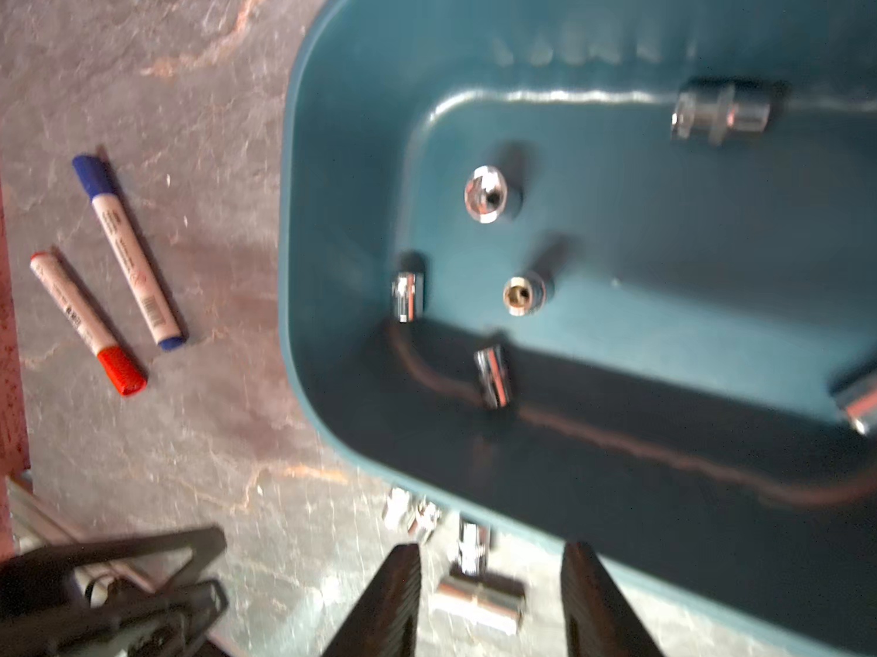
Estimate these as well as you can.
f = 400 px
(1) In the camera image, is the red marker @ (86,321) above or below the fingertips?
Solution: above
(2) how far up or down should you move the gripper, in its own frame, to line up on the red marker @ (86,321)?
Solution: 38 mm down
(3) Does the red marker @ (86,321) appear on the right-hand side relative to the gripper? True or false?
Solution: false
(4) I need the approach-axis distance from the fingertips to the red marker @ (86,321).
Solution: approx. 224 mm
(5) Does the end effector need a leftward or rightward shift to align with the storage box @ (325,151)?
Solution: left
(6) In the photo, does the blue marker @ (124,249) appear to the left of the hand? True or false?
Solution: true
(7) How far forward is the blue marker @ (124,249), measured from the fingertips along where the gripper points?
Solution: approx. 214 mm
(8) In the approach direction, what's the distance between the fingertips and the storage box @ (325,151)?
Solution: approx. 107 mm
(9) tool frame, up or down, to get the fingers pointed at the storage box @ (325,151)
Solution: up
